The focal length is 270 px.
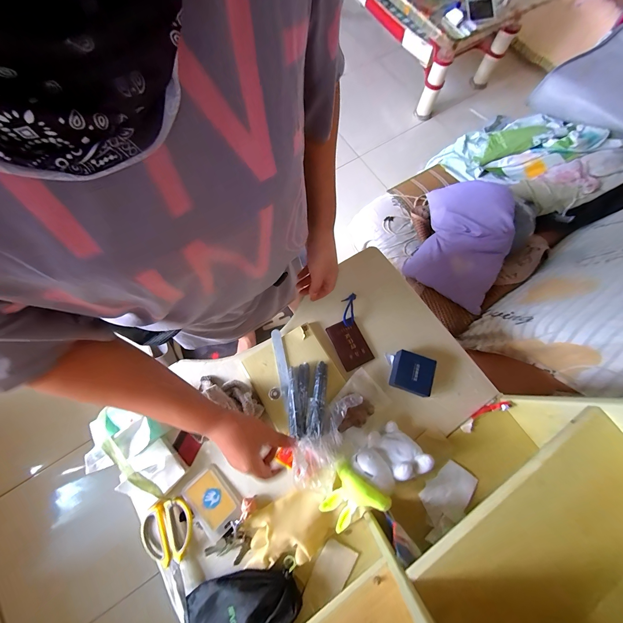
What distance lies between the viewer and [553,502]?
444 mm

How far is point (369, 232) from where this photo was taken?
1.166 meters

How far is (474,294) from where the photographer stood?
0.937 meters

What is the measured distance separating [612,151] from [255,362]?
1468 millimetres

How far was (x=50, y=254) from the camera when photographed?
0.166m

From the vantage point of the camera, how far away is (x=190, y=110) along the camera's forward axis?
161mm

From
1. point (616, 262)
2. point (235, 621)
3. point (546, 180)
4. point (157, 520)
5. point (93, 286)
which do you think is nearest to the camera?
point (93, 286)

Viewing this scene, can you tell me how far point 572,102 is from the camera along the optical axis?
1.157 meters

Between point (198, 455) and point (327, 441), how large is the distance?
266mm

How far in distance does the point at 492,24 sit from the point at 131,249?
2.298m

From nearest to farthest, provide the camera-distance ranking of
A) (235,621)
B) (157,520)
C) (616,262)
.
(235,621) → (157,520) → (616,262)

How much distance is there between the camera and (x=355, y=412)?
53.7 cm

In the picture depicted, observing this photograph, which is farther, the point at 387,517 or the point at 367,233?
the point at 367,233

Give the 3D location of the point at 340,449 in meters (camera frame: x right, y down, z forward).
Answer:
(0.052, 0.250, 0.490)

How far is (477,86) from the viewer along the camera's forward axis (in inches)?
78.85

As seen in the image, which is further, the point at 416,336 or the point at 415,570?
the point at 416,336

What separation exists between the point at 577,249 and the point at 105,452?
144.9cm

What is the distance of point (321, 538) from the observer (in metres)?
0.498

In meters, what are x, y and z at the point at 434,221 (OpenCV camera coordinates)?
(0.461, -0.337, 1.014)

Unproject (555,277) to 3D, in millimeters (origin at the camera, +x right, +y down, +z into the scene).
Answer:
(786, -109, 874)

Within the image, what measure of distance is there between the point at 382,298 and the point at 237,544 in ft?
1.963

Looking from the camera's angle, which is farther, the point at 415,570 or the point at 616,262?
the point at 616,262

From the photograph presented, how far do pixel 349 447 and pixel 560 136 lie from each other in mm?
1468
